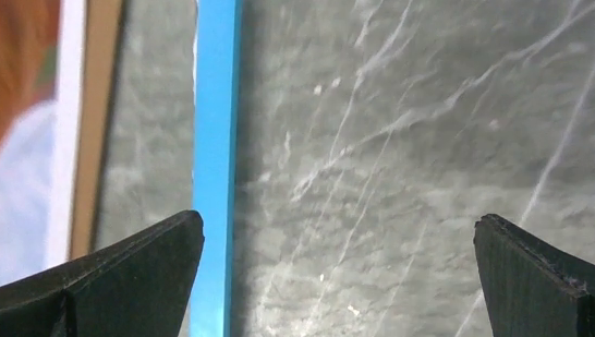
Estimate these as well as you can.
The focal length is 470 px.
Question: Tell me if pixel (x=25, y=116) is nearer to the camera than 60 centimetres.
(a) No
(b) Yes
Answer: b

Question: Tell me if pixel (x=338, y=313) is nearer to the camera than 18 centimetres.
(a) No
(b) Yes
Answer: a

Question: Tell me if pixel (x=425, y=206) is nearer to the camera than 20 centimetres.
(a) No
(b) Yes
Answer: a

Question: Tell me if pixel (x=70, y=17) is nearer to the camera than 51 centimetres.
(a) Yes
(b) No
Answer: a

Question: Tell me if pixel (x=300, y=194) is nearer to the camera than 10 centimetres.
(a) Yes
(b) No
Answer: b

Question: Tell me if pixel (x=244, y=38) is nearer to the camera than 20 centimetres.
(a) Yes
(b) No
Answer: b

